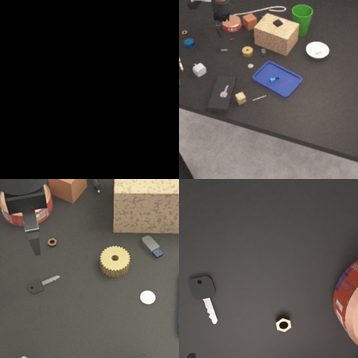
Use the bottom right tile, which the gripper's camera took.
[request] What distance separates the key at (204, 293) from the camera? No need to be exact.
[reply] About 18 centimetres
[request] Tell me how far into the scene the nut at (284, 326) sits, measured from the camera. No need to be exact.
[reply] About 20 centimetres
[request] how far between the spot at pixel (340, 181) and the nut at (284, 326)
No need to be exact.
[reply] About 13 centimetres
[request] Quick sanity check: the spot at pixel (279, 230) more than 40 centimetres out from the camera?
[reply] No
